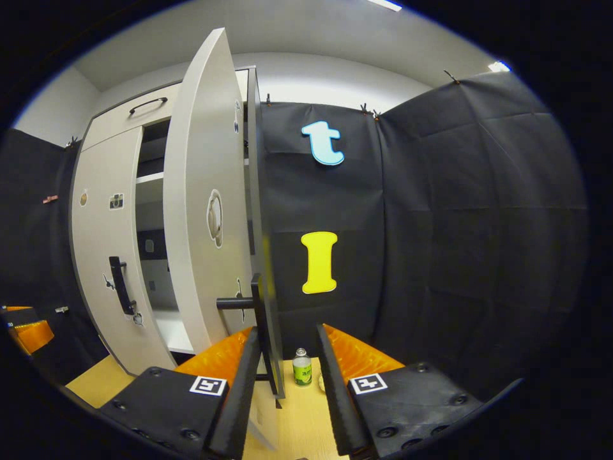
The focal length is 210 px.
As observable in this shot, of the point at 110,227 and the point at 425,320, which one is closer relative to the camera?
the point at 110,227

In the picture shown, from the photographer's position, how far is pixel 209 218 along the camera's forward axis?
15.0 centimetres

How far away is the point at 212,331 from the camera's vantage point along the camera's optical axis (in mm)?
115

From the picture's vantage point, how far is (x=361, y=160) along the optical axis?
962 mm

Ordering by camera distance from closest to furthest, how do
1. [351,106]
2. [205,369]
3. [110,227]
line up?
[205,369], [110,227], [351,106]

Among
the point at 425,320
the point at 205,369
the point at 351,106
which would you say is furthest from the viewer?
the point at 351,106

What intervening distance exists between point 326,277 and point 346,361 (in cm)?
83.4

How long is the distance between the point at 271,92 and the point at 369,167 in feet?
2.380

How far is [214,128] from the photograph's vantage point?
0.164 meters

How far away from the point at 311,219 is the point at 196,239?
774 mm

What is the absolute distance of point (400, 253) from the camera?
891 millimetres

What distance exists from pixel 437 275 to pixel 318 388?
26.17 inches

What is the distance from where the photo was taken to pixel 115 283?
25.3 cm

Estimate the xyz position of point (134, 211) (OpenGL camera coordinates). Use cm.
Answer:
(-34.9, 4.6, -30.9)

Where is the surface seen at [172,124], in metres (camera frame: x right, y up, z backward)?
(-0.086, 0.081, -0.097)

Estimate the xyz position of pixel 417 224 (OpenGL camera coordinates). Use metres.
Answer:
(0.491, 0.029, -0.807)

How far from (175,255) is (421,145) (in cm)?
98.8

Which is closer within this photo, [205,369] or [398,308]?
[205,369]

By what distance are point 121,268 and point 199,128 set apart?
0.388 meters

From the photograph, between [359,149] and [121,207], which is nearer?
[121,207]

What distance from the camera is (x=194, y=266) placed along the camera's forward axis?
4.23 inches

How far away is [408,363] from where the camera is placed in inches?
28.77

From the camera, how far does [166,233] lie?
0.326ft
